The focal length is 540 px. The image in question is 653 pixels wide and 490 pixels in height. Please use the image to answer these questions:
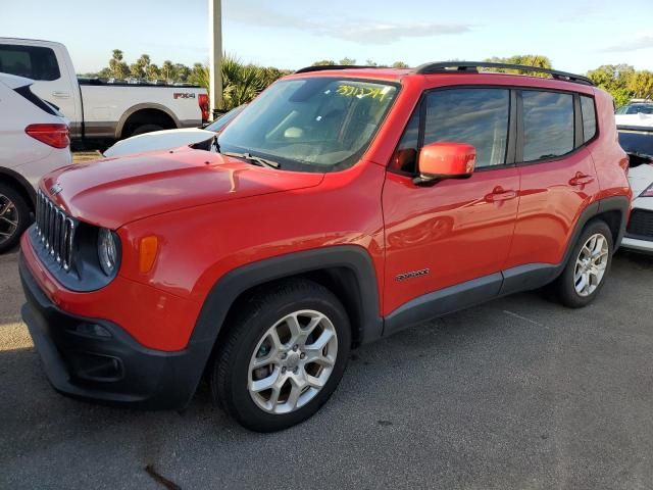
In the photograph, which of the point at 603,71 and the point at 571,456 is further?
the point at 603,71

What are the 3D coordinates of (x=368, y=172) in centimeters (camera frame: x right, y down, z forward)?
(22, -38, 283)

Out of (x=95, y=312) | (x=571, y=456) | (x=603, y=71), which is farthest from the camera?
(x=603, y=71)

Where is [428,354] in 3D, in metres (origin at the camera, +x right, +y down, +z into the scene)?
(0.68, 0.74, 3.64)

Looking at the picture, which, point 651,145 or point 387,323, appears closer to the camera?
point 387,323

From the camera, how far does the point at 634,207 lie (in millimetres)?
5512

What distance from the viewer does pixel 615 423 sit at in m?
2.98

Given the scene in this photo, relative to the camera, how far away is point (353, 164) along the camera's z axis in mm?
2859

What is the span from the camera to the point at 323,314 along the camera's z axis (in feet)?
8.90

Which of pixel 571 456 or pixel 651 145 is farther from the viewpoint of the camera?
pixel 651 145

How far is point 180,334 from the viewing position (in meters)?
2.29

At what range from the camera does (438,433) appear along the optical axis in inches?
111

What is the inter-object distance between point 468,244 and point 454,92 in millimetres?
929

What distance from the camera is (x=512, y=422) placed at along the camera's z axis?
2934mm

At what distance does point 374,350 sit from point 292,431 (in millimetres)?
1046

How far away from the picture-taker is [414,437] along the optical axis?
2.77m

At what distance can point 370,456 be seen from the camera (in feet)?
8.53

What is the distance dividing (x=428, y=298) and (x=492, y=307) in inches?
61.4

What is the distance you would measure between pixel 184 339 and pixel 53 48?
309 inches

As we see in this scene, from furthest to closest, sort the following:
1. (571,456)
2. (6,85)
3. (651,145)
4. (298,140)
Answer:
(651,145) > (6,85) > (298,140) > (571,456)

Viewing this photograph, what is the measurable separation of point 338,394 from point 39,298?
163 centimetres

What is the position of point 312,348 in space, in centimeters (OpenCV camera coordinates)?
(-7, 52, 275)

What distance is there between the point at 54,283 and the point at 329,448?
4.88ft
